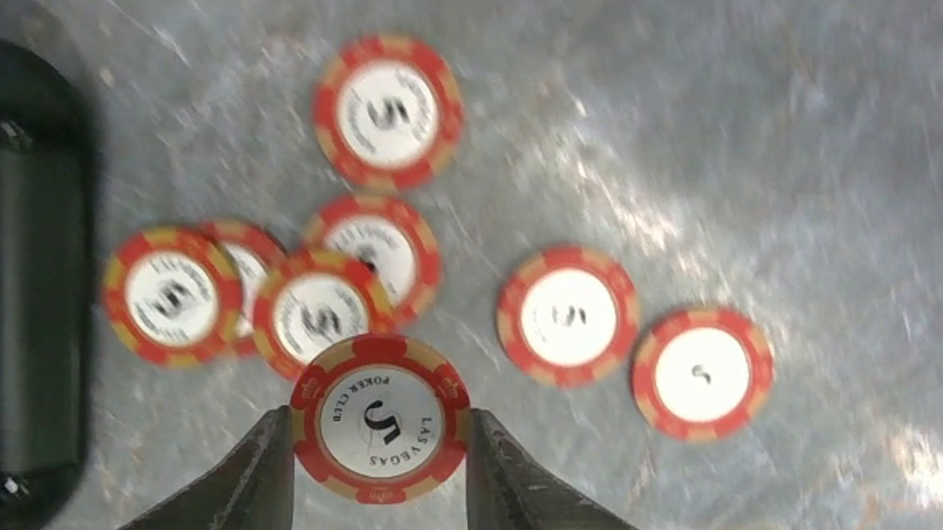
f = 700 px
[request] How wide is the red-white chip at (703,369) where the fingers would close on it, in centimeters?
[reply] 4.0 centimeters
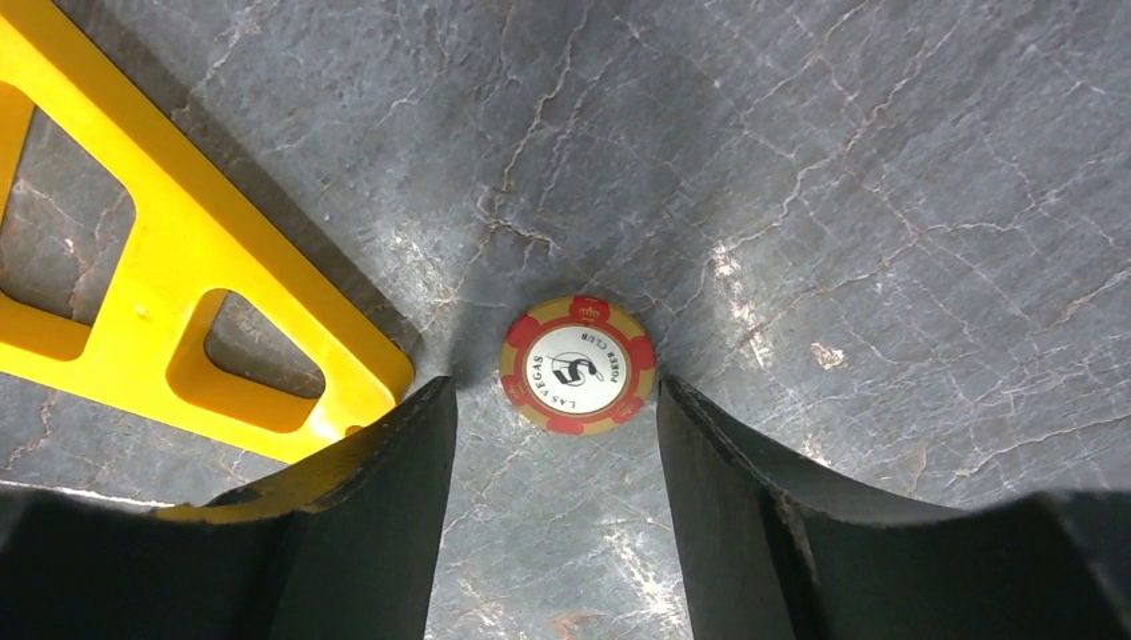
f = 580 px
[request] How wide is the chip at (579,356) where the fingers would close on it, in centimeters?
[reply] 3.9 centimeters
